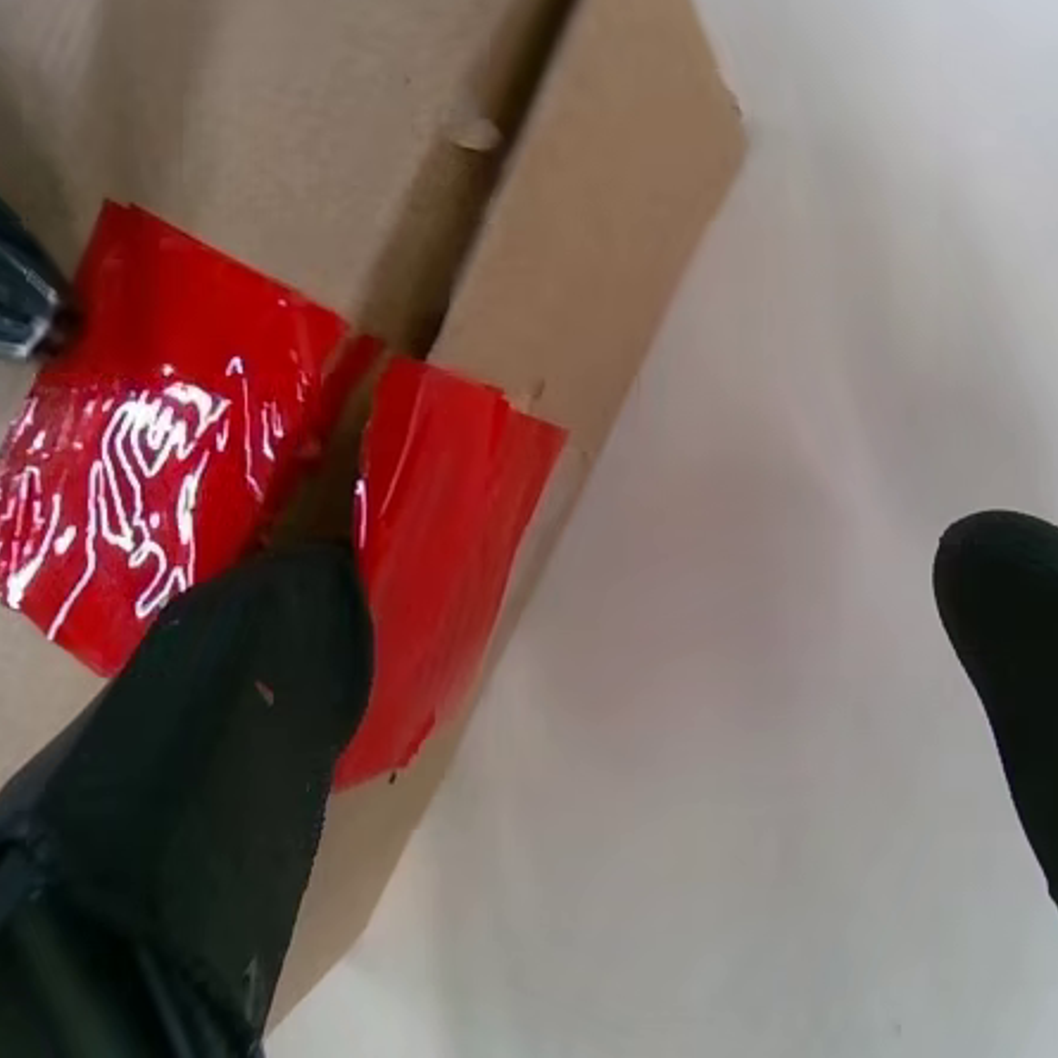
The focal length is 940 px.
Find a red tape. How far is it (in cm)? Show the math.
Position in the image: (148, 429)
Edges: (38, 627), (244, 265)
Size in pixels = √((244 − 38)² + (627 − 265)²) = 417 px
True size ≈ 4.4 cm
Distance = focal length × true size ÷ size in pixels = 940 × 4.4 ÷ 417 = 9.9 cm
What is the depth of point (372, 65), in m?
0.099
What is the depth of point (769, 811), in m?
0.142
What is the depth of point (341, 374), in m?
0.098
